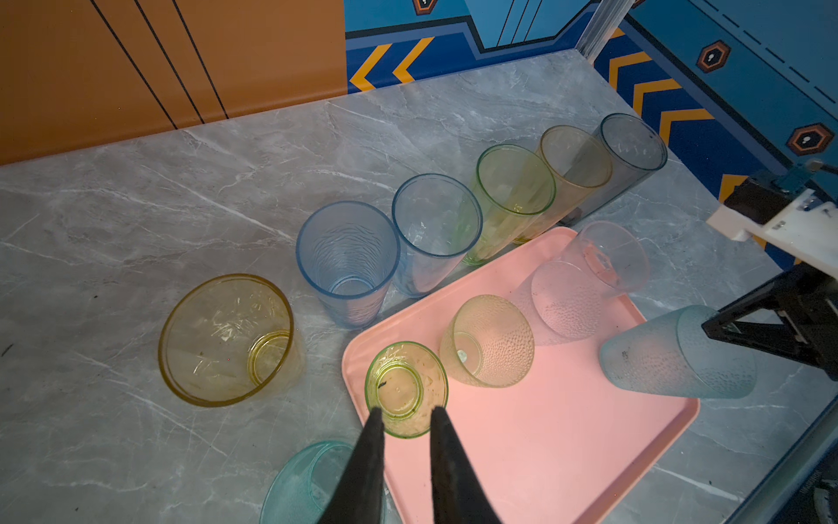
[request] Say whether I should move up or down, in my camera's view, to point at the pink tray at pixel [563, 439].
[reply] down
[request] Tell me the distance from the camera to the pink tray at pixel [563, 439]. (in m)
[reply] 0.331 m
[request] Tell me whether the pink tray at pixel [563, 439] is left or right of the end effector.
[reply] right
